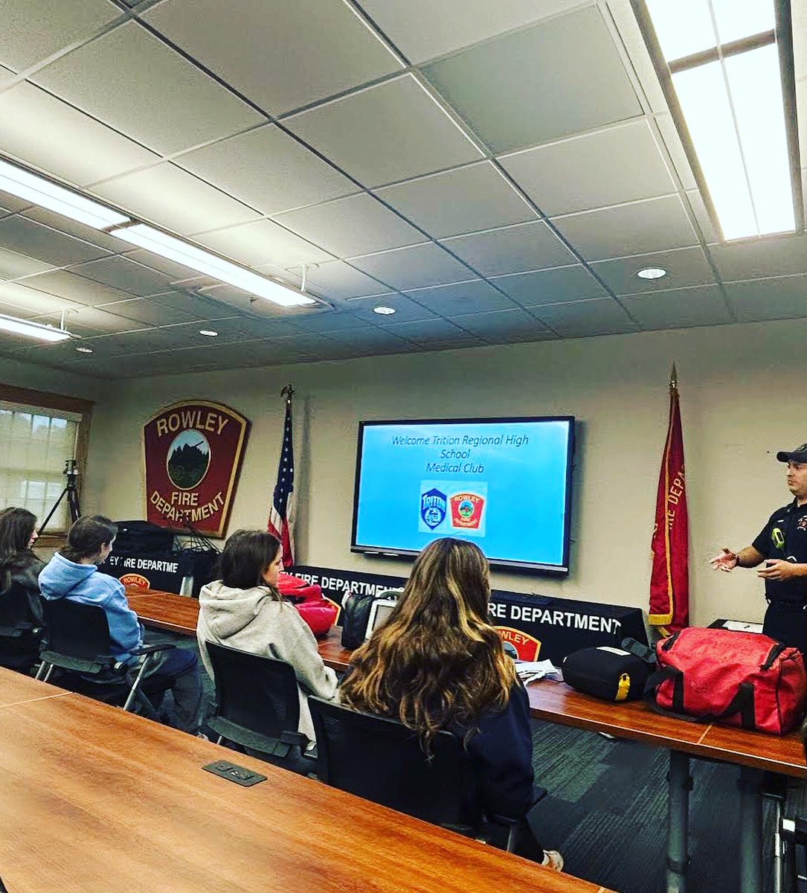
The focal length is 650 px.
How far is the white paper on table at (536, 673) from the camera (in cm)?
245.9
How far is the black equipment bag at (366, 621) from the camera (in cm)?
271.7
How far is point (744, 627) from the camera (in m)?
3.910
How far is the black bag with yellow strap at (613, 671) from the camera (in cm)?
217.0
